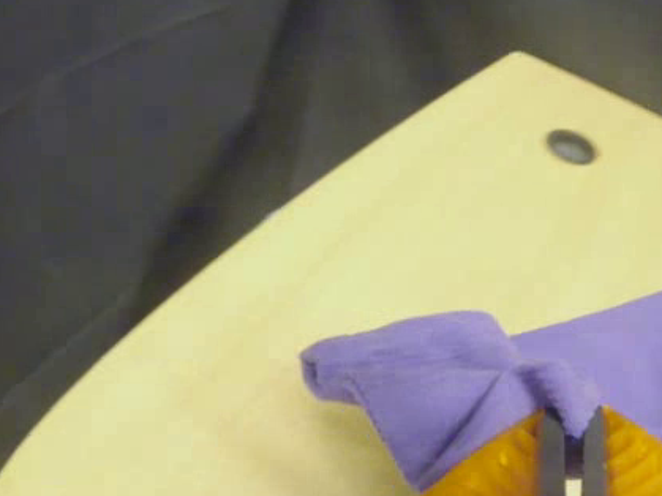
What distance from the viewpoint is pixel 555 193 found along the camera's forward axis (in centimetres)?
44.2

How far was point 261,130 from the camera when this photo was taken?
43.34 inches

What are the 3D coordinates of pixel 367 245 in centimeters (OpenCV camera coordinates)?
(3.0, -0.2, 41.6)

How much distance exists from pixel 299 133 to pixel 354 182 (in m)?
0.803

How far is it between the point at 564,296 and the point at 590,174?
0.182 meters

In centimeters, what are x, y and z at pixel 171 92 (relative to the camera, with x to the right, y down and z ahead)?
(-30.8, -28.5, 83.5)

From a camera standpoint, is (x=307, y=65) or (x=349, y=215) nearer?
(x=349, y=215)

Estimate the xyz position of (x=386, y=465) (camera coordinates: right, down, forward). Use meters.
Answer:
(0.021, 0.155, 0.297)

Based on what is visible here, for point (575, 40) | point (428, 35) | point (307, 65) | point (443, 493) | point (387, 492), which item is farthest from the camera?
point (307, 65)

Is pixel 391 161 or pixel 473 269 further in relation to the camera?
pixel 391 161

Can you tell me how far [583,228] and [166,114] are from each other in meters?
0.737

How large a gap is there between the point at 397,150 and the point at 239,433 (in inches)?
13.11

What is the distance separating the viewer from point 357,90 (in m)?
1.103

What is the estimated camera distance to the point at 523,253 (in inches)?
15.56

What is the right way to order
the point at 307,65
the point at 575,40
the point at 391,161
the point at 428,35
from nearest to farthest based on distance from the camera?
the point at 391,161
the point at 575,40
the point at 428,35
the point at 307,65

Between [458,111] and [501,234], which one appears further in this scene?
[458,111]

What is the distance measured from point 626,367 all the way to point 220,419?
0.955ft

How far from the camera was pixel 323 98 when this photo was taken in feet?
3.952

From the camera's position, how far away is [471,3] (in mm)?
733

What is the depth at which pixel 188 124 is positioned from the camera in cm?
91.2

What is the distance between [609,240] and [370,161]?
24.3 centimetres

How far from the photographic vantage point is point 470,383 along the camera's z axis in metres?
0.170

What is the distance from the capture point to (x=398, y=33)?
909 mm
